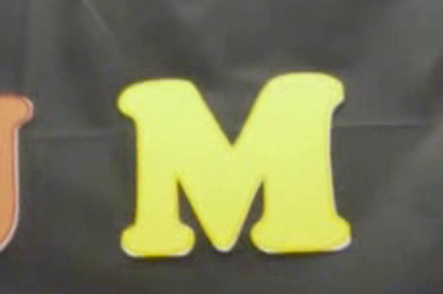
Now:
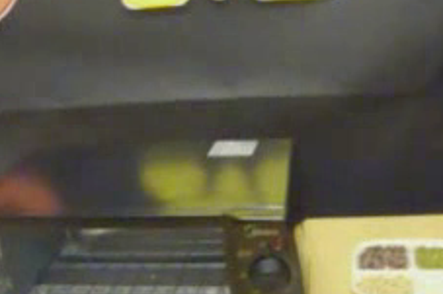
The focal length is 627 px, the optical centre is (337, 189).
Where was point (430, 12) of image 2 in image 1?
out of view
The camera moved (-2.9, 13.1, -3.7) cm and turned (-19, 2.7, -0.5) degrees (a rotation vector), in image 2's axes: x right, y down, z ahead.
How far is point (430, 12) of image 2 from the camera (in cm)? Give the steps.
Same point in image 1: out of view, so can't triangulate
Estimated depth ~ 98.6 cm
